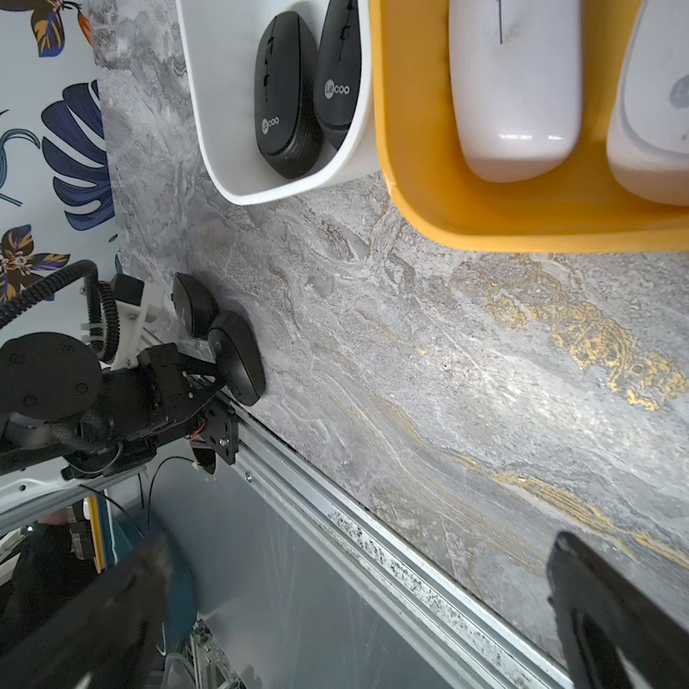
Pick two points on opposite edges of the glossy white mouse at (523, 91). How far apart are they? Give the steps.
Real size ≈ 5.3 cm
Edges: (452, 91), (581, 91)
Size in the image = 581 − 452 = 129 px
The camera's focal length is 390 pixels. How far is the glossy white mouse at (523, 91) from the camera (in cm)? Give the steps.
Depth = focal length × real size ÷ size in the image = 390 × 5.3 ÷ 129 = 16.0 cm
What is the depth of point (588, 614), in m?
0.081
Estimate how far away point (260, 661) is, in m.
0.571
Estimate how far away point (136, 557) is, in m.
0.083
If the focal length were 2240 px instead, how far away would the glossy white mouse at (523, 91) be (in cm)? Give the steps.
Depth = focal length × real size ÷ size in the image = 2240 × 5.3 ÷ 129 = 92.0 cm
